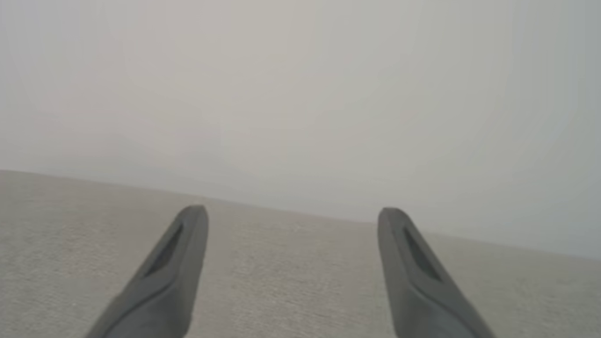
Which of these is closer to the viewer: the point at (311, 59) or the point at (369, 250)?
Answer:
That would be the point at (369, 250).
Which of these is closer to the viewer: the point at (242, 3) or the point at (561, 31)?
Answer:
That would be the point at (561, 31).
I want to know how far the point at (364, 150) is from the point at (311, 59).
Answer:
Roughly 128 mm in a straight line.
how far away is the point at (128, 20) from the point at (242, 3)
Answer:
Somewhere around 159 mm.
